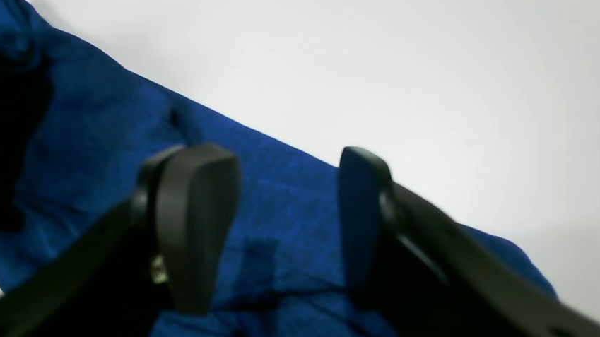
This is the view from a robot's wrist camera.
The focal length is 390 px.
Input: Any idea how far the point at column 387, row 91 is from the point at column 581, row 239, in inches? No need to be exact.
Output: 4 in
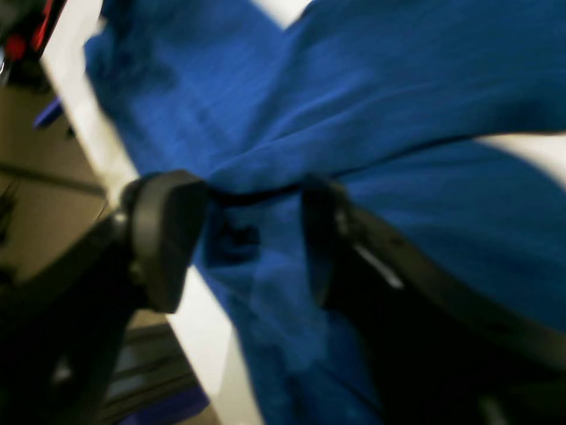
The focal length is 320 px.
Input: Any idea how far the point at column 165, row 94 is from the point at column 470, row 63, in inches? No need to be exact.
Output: 8 in
